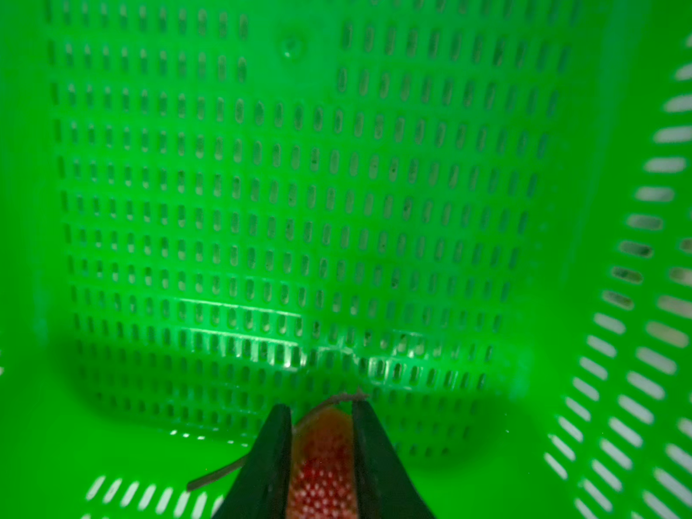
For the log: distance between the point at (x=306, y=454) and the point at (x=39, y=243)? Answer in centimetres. about 12.2 cm
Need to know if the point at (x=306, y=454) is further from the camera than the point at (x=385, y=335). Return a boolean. false
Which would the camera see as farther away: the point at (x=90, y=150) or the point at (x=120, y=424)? the point at (x=120, y=424)
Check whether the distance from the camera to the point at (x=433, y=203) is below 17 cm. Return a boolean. true
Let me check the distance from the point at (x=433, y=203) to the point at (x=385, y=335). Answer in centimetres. about 5.0 cm
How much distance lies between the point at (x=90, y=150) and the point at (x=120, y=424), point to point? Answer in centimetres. about 11.0 cm
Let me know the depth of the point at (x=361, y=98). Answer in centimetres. about 9.3 cm
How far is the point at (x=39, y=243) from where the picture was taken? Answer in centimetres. about 9.9 cm
